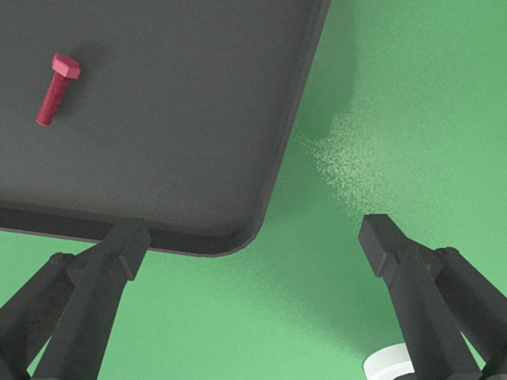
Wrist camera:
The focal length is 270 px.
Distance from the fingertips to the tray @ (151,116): 0.078 meters.
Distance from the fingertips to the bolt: 0.111 meters.
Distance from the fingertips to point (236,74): 0.073 meters.
